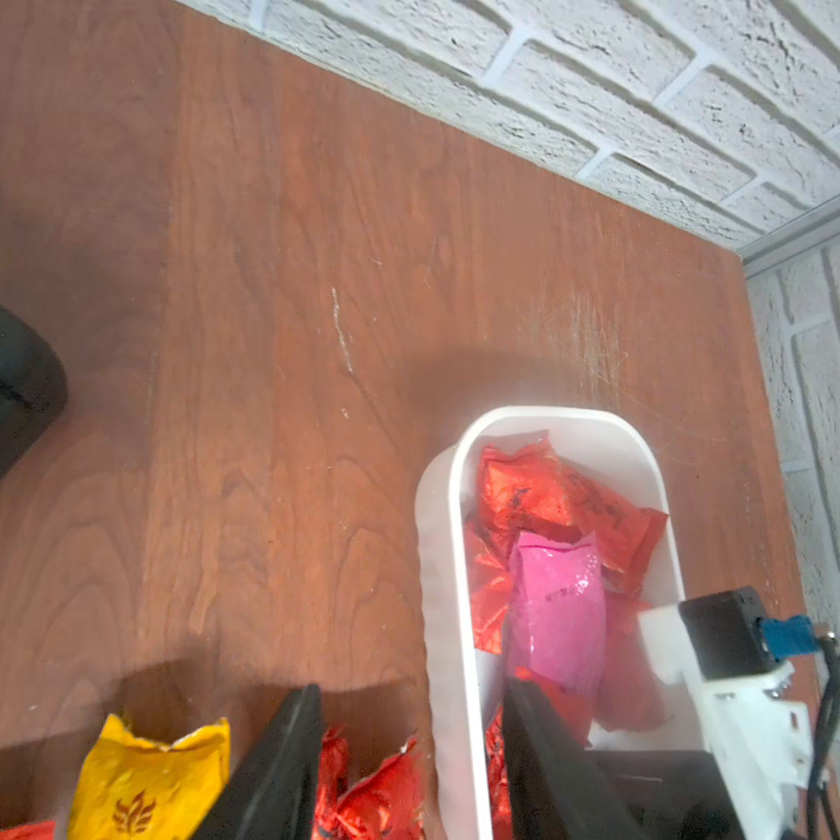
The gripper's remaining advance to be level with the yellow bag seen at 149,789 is 1.7 inches.
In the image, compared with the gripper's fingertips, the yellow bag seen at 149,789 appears lower.
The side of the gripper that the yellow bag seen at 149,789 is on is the left.
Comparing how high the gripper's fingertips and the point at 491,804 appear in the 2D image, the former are higher.
